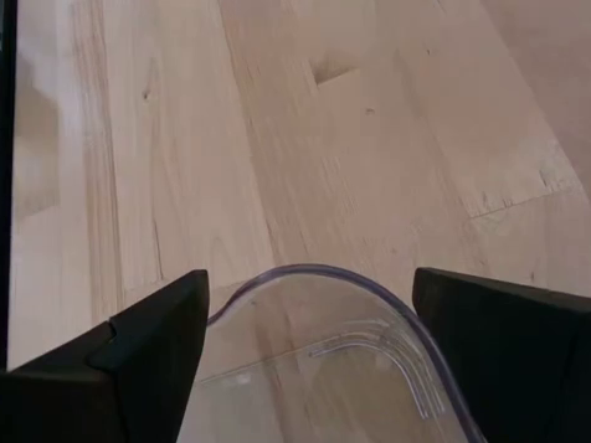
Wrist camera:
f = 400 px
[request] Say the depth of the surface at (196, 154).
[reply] 24.3cm
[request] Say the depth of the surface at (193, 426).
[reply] 19.8cm
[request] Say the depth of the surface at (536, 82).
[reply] 19.5cm
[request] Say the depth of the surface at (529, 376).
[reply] 6.7cm
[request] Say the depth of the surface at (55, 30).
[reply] 32.3cm
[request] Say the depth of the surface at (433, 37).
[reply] 21.7cm
